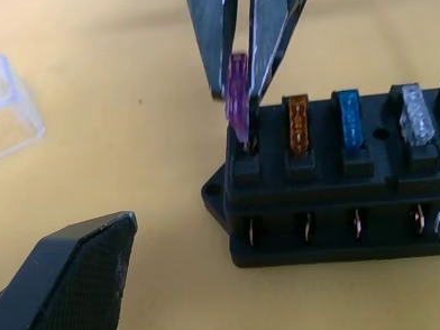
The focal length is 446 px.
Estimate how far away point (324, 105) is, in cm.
13.5
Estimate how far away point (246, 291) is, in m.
0.133
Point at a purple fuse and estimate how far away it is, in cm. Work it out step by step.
Position in the image: (239, 109)
Edge pixels: (237, 53), (237, 138)
Size in the image = 138 - 53 = 85 px
Physical size: about 2.1 cm
Distance = focal length * physical size / size in the image = 446 * 2.1 / 85 = 11.0 cm
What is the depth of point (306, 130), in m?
0.121
